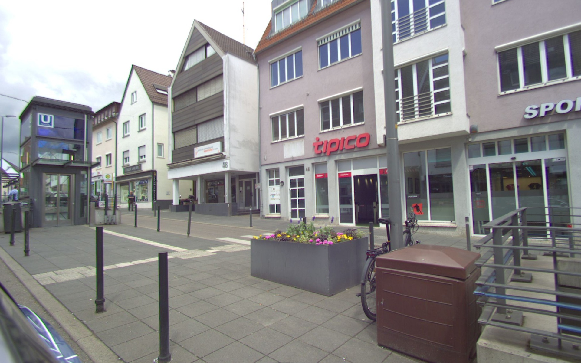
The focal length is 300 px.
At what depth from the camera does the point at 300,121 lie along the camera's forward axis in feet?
58.8

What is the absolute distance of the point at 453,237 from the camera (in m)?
10.4

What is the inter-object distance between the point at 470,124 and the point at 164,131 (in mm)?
24390

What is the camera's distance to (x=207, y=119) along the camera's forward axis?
20.9 meters

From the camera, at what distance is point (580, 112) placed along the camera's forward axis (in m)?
8.56

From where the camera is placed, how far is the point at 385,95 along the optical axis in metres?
3.54

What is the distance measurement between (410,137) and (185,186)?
74.0 feet

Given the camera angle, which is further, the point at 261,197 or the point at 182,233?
the point at 261,197

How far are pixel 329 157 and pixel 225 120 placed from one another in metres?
8.44

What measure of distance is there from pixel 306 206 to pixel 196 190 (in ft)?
40.6

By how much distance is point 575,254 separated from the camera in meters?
7.48

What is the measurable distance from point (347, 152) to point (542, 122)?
664cm

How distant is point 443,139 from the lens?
10.9 metres

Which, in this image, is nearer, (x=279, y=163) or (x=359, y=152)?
(x=359, y=152)

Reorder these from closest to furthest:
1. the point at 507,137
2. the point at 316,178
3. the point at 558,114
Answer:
the point at 558,114 → the point at 507,137 → the point at 316,178

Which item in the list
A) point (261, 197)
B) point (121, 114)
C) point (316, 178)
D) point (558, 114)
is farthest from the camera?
point (121, 114)

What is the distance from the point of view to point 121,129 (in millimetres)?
30854

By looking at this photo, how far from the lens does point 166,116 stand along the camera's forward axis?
90.4 feet

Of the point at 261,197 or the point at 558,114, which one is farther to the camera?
the point at 261,197

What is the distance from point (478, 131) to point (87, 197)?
15302 mm

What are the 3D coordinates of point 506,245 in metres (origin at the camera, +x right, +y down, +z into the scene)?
(6.53, 1.88, 8.94)

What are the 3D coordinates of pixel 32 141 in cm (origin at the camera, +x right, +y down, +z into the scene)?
(-972, -147, 1160)

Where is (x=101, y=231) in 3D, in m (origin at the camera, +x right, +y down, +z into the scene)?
(-6.69, 1.81, 10.98)
